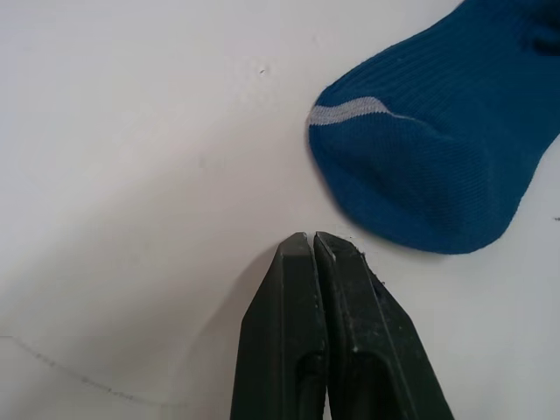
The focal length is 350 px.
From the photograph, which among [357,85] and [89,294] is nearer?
[89,294]

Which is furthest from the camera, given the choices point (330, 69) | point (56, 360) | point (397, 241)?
point (330, 69)

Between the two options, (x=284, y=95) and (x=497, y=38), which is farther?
(x=497, y=38)

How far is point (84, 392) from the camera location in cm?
7.8

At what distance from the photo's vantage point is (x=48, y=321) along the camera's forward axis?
81mm

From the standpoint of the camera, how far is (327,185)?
0.360 ft

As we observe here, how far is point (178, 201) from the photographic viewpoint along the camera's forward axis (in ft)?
0.326

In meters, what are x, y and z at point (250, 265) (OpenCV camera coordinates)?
(-0.008, 0.016, 0.098)

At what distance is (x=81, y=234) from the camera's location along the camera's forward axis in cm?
8.9

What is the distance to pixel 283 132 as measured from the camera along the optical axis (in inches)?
4.59

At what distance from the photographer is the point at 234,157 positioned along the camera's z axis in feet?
0.358

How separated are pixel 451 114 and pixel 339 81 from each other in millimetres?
42

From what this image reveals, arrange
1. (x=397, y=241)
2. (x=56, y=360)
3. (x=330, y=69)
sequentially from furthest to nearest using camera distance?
(x=330, y=69) → (x=397, y=241) → (x=56, y=360)

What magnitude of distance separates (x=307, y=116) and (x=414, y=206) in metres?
0.047

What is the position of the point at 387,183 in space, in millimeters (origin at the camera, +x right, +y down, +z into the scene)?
(33, -8, 106)

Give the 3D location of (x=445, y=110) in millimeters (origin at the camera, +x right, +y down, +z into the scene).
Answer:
(61, -36, 125)

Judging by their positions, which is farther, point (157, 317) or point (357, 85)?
point (357, 85)

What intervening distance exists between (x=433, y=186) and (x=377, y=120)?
0.027m

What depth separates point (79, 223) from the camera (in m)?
0.090

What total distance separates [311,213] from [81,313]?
0.067m

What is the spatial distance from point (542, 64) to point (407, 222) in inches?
4.92

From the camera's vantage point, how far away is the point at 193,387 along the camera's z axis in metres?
0.084
